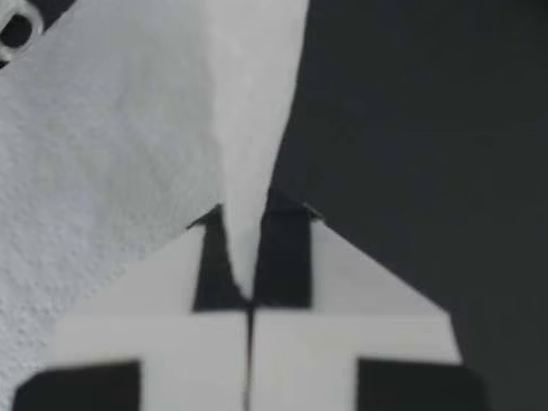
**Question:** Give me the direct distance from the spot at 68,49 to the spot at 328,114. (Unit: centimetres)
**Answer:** 8

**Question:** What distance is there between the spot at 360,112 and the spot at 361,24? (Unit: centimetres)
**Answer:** 3

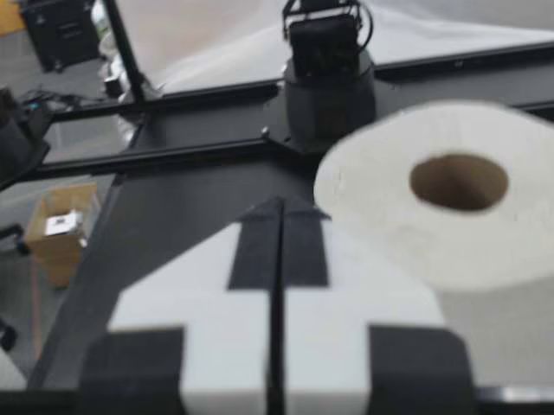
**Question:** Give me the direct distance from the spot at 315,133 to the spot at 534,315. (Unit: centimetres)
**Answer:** 61

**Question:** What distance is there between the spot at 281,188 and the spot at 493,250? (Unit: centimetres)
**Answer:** 52

